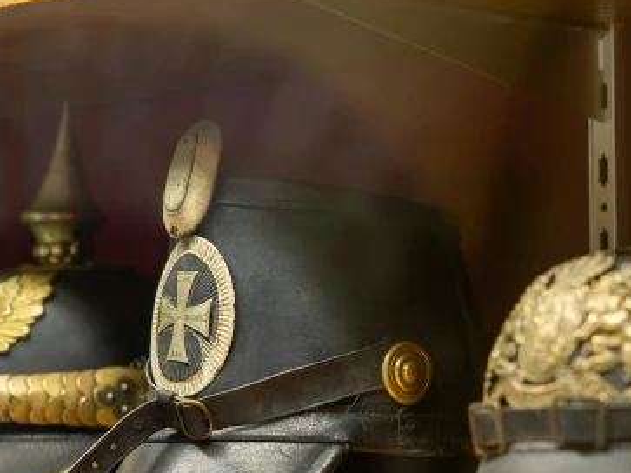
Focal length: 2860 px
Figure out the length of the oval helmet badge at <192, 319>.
I'd guess 0.09 meters.

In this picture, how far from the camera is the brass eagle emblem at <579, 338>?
1.48 meters from the camera.

